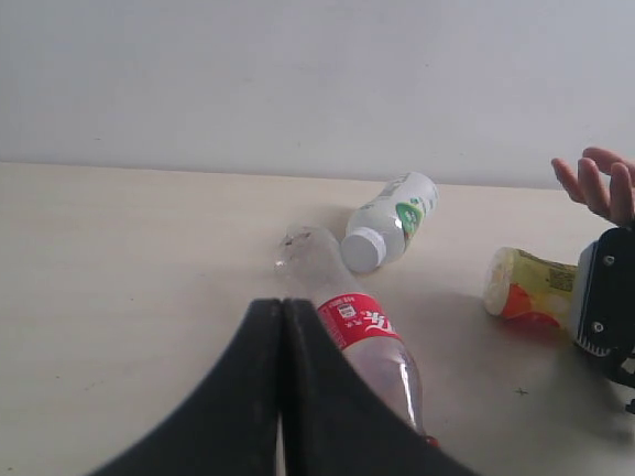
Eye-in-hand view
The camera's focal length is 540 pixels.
lateral correction for the yellow bottle: right
fingertip plane to the yellow bottle (cm): 30.8
